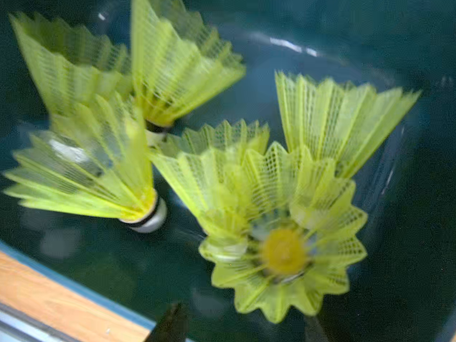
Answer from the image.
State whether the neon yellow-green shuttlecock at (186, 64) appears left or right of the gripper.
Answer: left
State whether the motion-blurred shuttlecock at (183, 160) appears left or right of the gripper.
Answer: left
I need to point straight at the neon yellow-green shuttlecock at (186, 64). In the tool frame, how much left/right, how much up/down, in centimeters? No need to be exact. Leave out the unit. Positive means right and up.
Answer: -3, 8
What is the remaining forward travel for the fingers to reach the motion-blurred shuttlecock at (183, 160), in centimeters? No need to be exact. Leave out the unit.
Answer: 4
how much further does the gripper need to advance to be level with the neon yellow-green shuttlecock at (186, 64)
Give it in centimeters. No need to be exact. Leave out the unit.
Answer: 7
